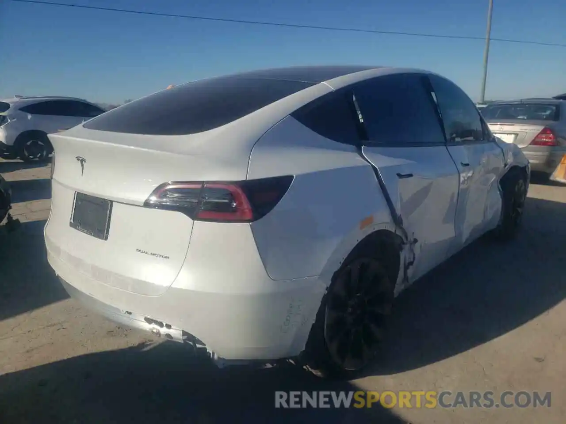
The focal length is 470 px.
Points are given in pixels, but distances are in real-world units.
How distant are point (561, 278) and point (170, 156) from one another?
12.4 feet

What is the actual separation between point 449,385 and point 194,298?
162 centimetres

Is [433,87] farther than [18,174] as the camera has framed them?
No

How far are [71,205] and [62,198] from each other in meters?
0.14

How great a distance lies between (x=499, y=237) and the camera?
501 centimetres

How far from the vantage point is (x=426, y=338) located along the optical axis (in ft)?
10.4

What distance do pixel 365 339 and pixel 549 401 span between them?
3.41 feet

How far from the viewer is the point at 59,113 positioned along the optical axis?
12227 millimetres

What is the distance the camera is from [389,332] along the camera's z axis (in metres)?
3.23

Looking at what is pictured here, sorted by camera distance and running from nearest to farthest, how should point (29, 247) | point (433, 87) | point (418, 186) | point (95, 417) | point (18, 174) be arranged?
point (95, 417) < point (418, 186) < point (433, 87) < point (29, 247) < point (18, 174)

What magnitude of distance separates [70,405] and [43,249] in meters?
2.74

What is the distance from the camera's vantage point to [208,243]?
200cm

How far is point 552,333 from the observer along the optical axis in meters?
3.27

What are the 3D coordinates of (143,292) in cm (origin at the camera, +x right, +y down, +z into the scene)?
(-63, 36, 212)

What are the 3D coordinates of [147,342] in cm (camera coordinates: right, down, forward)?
(-89, 86, 306)

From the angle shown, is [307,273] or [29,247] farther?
[29,247]

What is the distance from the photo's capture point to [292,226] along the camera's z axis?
2.09 m

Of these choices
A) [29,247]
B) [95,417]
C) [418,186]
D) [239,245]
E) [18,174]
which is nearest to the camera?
[239,245]

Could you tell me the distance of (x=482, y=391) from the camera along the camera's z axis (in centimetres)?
265

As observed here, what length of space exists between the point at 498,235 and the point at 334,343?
127 inches

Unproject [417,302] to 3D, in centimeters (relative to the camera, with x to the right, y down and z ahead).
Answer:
(107, 72, 370)

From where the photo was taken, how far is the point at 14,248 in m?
4.78

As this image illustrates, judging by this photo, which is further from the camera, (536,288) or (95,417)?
(536,288)
